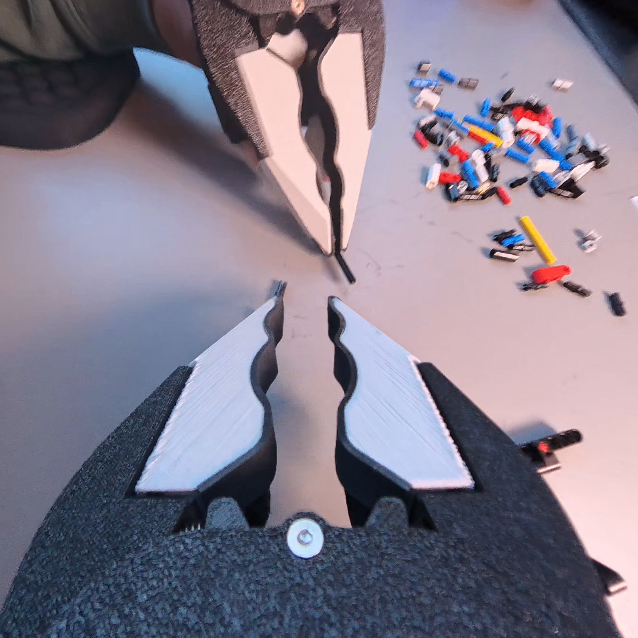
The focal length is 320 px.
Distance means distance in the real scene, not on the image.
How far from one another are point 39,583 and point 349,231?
18.5 centimetres

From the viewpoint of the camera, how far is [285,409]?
0.167 meters

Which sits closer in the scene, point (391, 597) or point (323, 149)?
point (391, 597)

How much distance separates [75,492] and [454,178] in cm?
27.2

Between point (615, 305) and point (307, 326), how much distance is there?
0.205m

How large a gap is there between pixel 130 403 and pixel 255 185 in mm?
159

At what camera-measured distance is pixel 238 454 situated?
0.067 m

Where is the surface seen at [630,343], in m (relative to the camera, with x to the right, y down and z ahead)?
(0.198, 0.016, 0.210)

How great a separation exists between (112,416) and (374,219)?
0.644 ft

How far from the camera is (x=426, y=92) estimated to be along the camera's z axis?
0.273 meters

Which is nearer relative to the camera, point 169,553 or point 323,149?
point 169,553

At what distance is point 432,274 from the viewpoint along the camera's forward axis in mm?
213

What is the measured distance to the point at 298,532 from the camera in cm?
5.3

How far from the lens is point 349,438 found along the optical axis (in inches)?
2.84

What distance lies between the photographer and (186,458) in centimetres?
6.6

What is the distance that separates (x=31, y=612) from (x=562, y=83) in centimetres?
44.8

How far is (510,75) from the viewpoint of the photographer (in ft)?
1.013

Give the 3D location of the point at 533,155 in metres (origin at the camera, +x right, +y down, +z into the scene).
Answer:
(0.172, -0.131, 0.270)

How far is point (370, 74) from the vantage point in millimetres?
170

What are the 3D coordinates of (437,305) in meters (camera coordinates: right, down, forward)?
(0.074, -0.008, 0.204)

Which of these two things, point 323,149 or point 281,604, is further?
point 323,149
